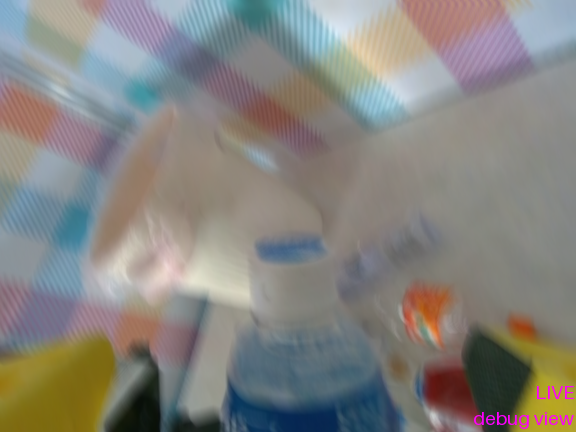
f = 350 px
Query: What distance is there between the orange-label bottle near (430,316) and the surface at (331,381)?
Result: 291 millimetres
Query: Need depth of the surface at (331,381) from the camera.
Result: 105 millimetres
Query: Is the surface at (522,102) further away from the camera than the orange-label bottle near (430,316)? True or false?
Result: true
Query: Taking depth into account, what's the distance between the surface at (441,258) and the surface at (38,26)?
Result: 716 millimetres
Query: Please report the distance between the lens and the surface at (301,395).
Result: 103 millimetres
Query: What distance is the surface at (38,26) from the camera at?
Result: 578 millimetres
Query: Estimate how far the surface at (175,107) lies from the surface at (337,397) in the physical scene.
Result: 460 millimetres
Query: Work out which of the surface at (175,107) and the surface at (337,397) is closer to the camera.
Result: the surface at (337,397)
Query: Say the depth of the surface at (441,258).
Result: 433 millimetres
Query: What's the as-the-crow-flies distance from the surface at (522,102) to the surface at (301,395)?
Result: 477 millimetres
